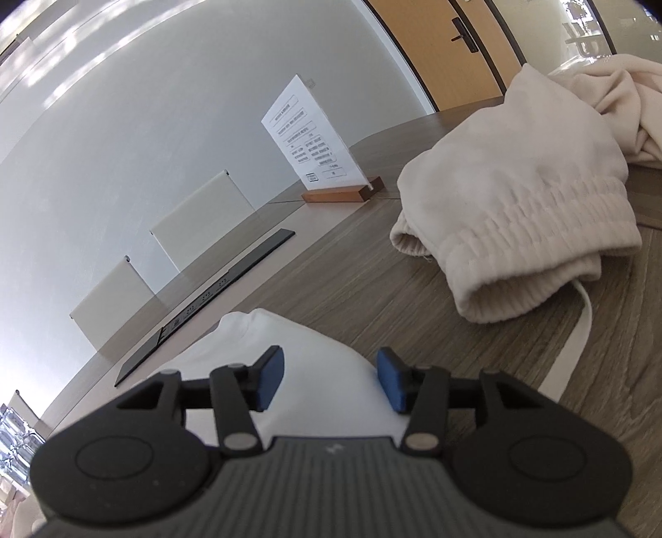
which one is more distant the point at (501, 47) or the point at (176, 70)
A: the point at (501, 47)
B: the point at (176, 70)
B
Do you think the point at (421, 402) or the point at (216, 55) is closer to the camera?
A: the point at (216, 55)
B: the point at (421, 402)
B
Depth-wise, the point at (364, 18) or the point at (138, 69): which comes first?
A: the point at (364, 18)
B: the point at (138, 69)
B
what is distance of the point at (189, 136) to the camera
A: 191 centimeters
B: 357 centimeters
A
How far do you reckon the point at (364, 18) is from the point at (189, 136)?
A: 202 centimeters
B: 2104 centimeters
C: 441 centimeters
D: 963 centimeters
A
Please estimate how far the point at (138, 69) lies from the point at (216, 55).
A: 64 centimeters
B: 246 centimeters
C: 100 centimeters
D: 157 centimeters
A
